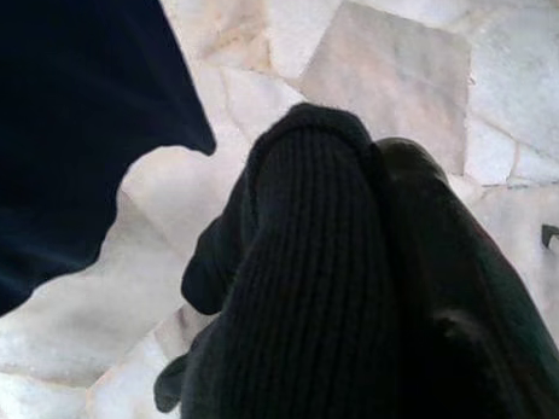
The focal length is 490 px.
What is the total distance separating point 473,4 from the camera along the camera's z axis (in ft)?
2.714

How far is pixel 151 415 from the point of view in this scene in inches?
26.18

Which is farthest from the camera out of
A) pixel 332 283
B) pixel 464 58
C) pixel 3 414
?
pixel 464 58

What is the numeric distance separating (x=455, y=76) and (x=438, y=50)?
0.183 feet

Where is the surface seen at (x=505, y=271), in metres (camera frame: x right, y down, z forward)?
(0.030, 0.008, 0.065)

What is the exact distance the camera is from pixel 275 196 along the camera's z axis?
6.6 centimetres

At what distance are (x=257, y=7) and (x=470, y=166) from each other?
0.451 meters

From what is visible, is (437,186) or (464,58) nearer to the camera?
(437,186)

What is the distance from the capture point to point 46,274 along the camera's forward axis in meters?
0.339

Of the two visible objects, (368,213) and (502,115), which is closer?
(368,213)

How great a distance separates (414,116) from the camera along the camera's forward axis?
77.9 cm

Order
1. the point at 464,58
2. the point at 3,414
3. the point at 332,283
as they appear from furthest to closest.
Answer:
the point at 464,58
the point at 3,414
the point at 332,283

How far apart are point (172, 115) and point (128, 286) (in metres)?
0.444

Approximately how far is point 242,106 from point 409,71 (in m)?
0.285

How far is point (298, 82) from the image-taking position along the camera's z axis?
31.50 inches

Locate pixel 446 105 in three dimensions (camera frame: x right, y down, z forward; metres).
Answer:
(0.271, -0.169, 0.782)

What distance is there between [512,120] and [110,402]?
2.391 ft

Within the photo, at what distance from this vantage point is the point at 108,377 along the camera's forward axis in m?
0.679

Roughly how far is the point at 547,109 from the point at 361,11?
1.140 feet

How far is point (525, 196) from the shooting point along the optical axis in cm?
74.1

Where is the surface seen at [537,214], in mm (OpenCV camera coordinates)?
(389, 7, 734)

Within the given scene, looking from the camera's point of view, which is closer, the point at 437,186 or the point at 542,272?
the point at 437,186

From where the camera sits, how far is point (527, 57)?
31.52 inches
